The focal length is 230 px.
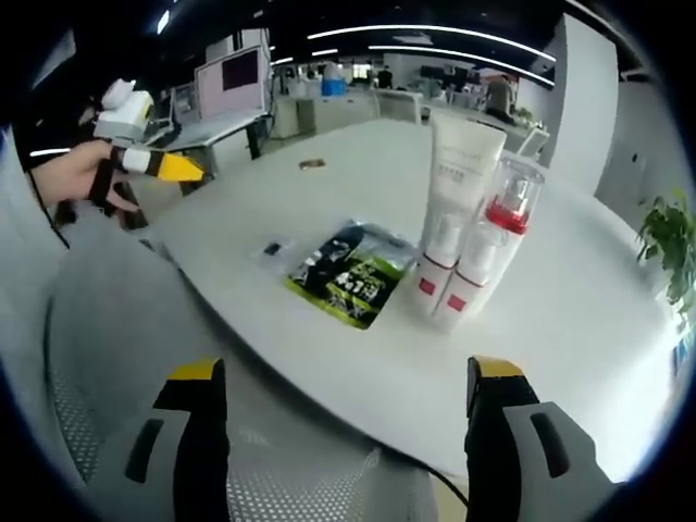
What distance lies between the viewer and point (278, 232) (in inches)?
13.67

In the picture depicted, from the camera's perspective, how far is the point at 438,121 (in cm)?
14.6

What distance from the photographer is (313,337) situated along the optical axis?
221mm

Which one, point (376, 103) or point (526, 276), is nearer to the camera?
point (526, 276)

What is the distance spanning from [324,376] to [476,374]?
14.4cm

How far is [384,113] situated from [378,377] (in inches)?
88.66

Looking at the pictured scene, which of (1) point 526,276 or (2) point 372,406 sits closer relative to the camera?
(2) point 372,406

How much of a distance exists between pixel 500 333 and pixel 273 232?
34.3cm

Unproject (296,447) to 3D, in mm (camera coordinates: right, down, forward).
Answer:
(-42, 163, 152)

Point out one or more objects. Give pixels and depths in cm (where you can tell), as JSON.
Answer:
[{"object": "red collar", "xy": [506, 218], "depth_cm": 14.5}, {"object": "white table", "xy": [566, 315]}, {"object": "small clear sachet", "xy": [273, 250]}, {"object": "tall white tube", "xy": [460, 186], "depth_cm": 16.2}]

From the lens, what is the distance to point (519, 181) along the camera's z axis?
0.13 m

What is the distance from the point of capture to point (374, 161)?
555 millimetres

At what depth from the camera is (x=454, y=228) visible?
15.5 centimetres

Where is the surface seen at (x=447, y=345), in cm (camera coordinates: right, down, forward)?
(10.4, 8.4, 20.6)

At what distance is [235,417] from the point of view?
0.17m

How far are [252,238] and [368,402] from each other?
0.926 feet

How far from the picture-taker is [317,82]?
2.51 meters
